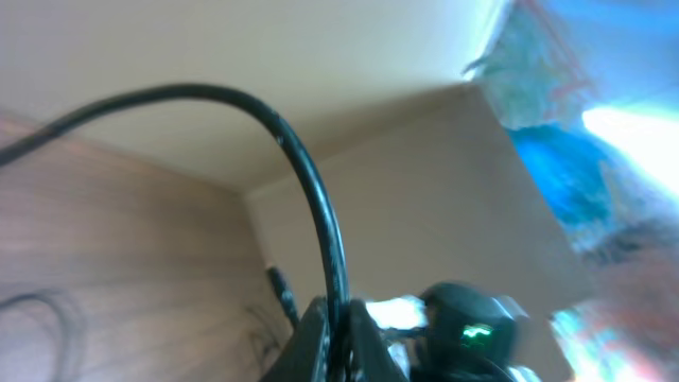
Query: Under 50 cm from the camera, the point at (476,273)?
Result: no
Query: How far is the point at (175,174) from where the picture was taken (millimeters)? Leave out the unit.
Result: 721
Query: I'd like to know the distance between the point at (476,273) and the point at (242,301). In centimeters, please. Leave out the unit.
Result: 59.8
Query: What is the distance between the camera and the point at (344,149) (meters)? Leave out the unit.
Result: 1.017
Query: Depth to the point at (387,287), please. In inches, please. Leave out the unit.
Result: 37.0
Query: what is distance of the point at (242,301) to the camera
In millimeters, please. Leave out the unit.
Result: 778
